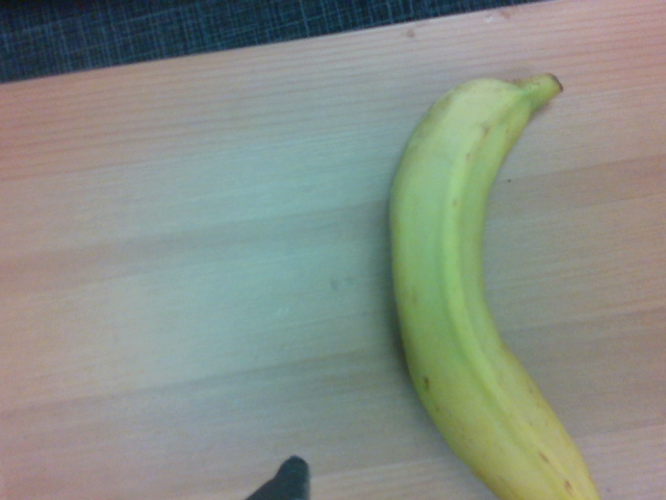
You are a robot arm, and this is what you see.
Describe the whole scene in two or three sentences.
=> A curved, greenish-yellow banana with a few brown specks lies on a pale wooden surface, toward the right side of the view. A dark, textured, fabric-like area shows along the top left, and a dark tip pokes in at the bottom edge.
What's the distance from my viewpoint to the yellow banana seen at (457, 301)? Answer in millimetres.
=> 213 mm.
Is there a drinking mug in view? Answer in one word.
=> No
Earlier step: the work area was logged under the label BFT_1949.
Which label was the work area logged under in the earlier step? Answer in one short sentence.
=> The work area was logged under BFT_1949.
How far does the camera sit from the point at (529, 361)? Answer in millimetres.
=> 244 mm.
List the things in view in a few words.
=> Banana, wooden surface, dark textured fabric-like area, dark tip
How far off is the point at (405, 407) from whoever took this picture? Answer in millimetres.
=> 245 mm.
